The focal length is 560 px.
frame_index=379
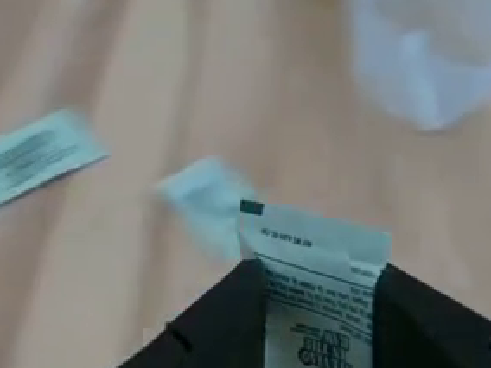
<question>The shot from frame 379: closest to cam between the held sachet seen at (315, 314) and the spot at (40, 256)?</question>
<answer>the held sachet seen at (315, 314)</answer>
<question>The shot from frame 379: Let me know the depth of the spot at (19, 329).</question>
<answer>approximately 0.203 m</answer>
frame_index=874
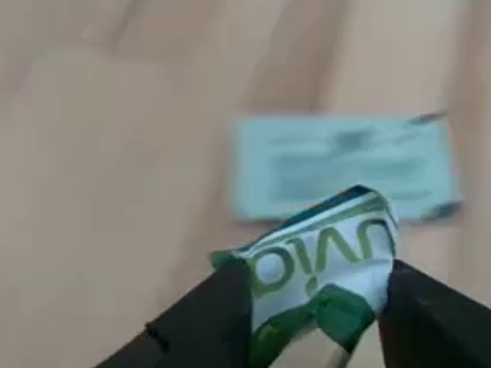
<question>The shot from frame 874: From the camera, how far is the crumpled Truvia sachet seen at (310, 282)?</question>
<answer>approximately 0.100 m</answer>
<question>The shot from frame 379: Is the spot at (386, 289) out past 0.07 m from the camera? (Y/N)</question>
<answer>Y</answer>
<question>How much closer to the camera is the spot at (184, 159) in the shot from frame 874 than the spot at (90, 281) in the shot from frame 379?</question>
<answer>0.059 m</answer>
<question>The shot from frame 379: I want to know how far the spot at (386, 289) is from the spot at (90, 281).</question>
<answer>approximately 0.156 m</answer>
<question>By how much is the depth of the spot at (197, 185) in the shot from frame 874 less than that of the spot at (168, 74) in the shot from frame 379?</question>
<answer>0.149 m</answer>
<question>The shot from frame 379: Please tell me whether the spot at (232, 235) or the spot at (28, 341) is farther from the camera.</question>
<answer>the spot at (232, 235)</answer>
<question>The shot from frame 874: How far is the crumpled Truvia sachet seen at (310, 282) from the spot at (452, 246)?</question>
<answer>approximately 0.066 m</answer>
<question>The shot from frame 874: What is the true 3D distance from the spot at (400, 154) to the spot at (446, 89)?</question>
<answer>approximately 0.032 m</answer>
